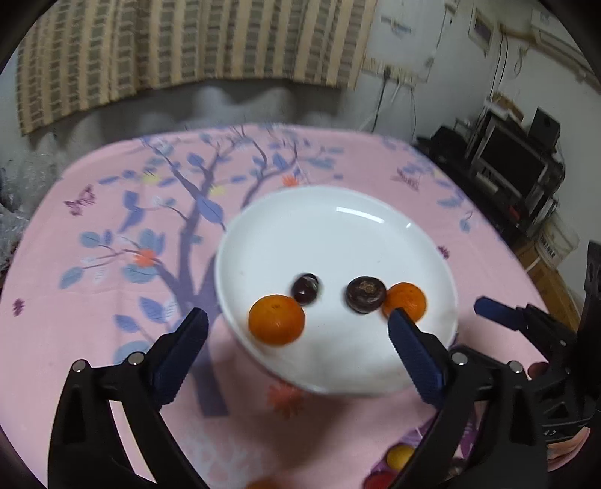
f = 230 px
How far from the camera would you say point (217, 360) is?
about 6.5 inches
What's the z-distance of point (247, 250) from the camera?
about 9.1 inches
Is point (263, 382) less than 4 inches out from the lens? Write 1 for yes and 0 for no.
0
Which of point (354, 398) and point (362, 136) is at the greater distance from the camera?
point (362, 136)
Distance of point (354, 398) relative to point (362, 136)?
about 22.7 inches
